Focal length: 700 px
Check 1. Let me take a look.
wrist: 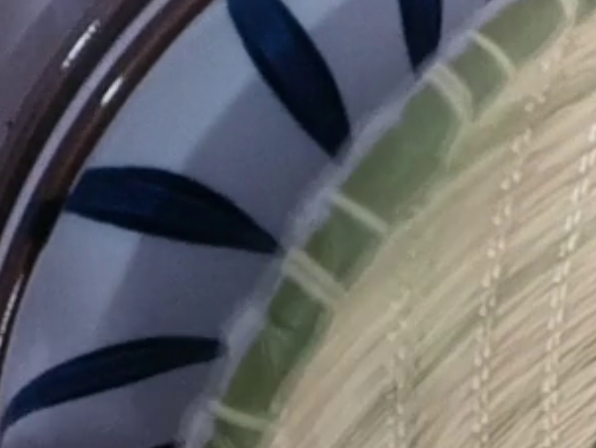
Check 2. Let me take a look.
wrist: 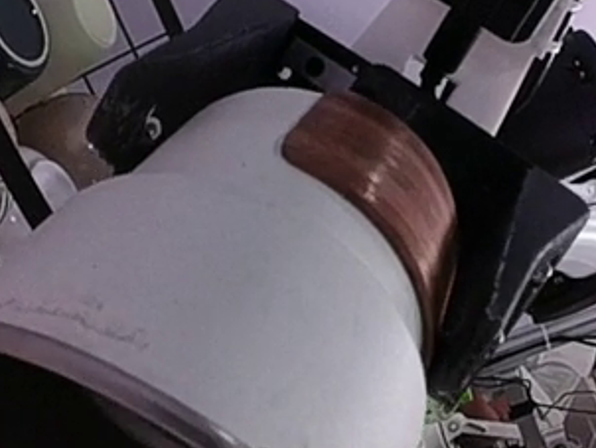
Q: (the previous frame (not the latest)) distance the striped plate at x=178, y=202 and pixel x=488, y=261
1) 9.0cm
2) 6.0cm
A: 2
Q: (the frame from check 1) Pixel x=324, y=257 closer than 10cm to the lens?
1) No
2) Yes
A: 2
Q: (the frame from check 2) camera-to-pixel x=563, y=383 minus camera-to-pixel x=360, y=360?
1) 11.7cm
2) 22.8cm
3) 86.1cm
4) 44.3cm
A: 3
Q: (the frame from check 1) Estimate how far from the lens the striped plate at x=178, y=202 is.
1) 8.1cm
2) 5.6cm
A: 1
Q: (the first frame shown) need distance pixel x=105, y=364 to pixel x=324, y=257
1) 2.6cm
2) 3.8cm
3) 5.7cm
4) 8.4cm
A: 2
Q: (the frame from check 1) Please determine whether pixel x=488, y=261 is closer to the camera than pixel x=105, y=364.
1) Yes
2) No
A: 2
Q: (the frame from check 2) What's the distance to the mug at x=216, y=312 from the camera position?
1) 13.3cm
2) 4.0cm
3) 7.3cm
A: 3
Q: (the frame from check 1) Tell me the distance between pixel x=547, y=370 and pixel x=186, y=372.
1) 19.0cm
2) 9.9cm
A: 2
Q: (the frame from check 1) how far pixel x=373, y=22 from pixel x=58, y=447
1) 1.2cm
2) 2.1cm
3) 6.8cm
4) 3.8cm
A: 3
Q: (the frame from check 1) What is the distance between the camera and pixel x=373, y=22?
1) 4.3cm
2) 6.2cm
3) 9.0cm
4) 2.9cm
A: 3
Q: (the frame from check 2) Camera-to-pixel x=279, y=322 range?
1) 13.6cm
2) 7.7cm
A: 2
